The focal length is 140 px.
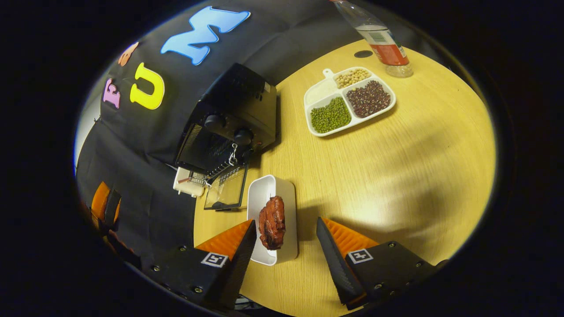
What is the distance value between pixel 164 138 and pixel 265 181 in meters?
0.84

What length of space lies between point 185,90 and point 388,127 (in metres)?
0.67

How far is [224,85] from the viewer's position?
8.71 inches

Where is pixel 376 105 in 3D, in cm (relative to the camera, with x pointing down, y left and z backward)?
(-8.8, -13.2, -15.1)

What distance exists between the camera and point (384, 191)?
0.411 feet

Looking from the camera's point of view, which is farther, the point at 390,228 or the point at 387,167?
the point at 387,167

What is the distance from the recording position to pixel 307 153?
0.23 m

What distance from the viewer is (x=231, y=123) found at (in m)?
0.23

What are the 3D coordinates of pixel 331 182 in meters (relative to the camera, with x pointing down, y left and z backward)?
(0.033, -0.065, -0.180)

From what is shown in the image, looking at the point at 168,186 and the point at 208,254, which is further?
the point at 168,186

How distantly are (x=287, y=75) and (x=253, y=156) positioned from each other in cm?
32.9

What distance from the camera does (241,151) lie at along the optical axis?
30.2cm

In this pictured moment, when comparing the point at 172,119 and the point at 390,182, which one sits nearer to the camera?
the point at 390,182

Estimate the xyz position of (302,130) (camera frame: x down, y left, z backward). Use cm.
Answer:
(-6.7, -3.6, -25.8)

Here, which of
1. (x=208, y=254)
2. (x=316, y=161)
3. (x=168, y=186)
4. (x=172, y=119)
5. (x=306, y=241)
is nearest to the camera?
(x=208, y=254)

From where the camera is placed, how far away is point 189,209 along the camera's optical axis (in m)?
0.93

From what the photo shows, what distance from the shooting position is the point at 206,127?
0.22m

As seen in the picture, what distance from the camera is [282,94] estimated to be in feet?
1.21

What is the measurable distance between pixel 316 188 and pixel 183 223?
1.41 m

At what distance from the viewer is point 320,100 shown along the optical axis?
220 mm

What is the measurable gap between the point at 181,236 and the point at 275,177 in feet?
4.94

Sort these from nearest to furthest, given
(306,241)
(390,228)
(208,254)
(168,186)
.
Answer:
(208,254), (390,228), (306,241), (168,186)
